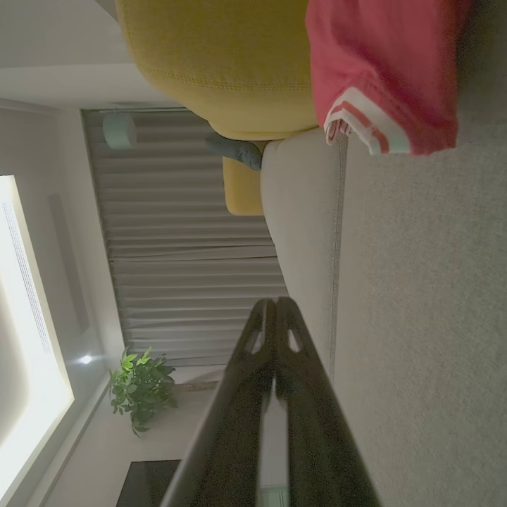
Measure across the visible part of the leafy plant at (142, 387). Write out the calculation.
True size ~ 73.3 cm
Opposite edges: (140, 357), (146, 430)
Size in pixels = sqrt((146 - 140)**2 + (430 - 357)**2) = 73 px
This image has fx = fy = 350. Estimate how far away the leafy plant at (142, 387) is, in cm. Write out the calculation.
Distance = focal length * true size / size in pixels = 350 * 73.3 / 73 = 351.4 cm
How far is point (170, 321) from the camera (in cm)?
430.4
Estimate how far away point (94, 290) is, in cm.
404.4
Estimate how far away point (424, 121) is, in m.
0.146
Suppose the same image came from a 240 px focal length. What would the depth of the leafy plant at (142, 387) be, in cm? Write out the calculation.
Distance = focal length * true size / size in pixels = 240 * 73.3 / 73 = 241.0 cm
